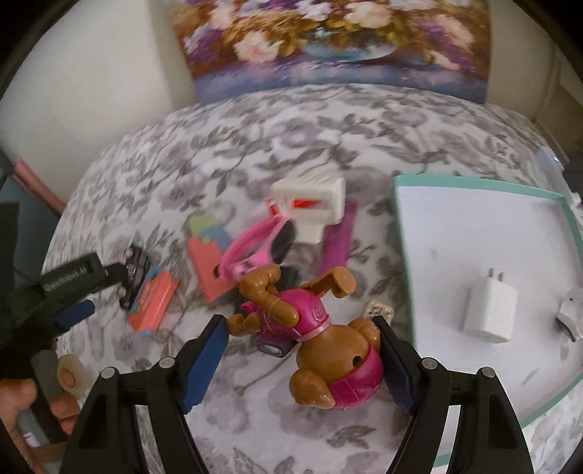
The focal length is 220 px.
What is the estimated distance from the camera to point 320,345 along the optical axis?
82mm

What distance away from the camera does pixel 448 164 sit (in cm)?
20.0

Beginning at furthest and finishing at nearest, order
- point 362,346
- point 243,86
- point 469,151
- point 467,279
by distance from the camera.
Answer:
point 243,86, point 469,151, point 467,279, point 362,346

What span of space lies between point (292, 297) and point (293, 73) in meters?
0.411

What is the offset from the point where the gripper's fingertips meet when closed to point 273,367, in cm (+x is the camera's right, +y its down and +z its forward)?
(-1.8, 4.8, 2.8)

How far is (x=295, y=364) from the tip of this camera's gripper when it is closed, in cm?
5.2

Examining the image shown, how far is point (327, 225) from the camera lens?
189mm

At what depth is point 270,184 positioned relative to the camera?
22.9cm

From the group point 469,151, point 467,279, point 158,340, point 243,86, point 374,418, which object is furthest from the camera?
point 243,86

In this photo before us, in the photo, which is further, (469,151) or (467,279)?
(469,151)

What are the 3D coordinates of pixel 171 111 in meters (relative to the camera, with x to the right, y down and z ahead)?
(-0.330, -0.386, 0.436)

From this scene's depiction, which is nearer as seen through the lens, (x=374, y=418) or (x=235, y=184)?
(x=374, y=418)

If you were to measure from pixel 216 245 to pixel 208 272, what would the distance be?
2.5cm

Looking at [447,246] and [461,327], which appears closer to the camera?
[461,327]

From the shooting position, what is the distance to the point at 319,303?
90mm

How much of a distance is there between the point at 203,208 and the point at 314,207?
0.132m

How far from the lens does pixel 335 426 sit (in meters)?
0.130

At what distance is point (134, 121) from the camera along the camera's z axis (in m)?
0.436

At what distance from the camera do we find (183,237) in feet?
0.740

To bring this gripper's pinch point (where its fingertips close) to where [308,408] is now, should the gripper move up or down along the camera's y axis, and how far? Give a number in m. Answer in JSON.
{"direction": "down", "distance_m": 0.076}

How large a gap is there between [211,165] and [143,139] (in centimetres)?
31.2

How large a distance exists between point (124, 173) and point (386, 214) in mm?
480

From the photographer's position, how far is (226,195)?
0.236 m

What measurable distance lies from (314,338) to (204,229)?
0.160 m

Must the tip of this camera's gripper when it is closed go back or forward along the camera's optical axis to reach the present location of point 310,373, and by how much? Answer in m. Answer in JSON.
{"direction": "back", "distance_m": 0.050}

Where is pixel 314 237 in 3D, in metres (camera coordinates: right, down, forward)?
(0.015, -0.015, 0.176)

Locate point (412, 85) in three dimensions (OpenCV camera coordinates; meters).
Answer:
(0.213, -0.312, 0.276)
